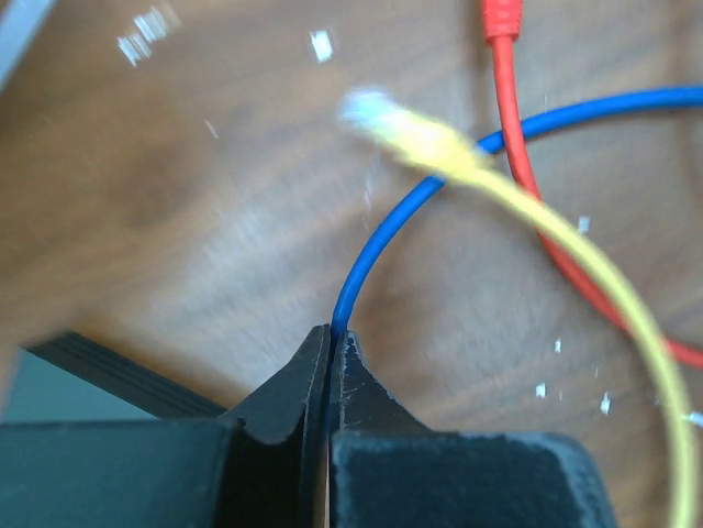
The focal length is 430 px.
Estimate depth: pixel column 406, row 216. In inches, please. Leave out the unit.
5.9
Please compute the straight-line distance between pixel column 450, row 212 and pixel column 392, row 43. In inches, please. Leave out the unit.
2.6
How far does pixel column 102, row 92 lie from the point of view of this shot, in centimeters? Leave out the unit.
17.1
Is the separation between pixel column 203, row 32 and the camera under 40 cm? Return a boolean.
true
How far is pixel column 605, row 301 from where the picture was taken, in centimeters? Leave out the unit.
15.6
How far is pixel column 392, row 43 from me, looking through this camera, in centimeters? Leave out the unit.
15.7
